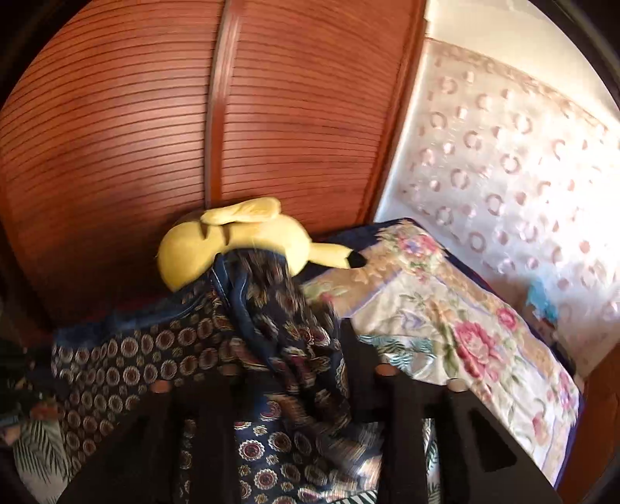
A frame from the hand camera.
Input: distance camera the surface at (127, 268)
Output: Depth: 60.1 cm.
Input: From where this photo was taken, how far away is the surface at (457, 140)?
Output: 121.6 cm from the camera.
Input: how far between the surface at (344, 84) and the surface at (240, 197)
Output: Estimated: 50.3 cm.
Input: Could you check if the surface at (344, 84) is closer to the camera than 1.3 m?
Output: yes
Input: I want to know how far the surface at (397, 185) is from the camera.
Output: I'd estimate 174.3 cm.
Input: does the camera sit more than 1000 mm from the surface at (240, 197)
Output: no
